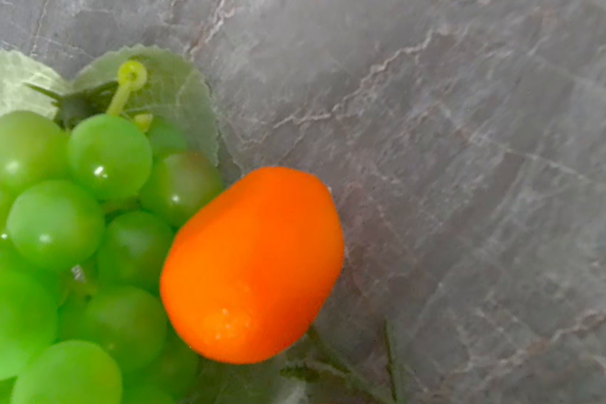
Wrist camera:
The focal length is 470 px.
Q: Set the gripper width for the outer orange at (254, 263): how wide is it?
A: The width across the outer orange at (254, 263) works out to 3.7 centimeters.
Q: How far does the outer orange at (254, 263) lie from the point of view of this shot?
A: The depth of the outer orange at (254, 263) is 8.3 centimeters.
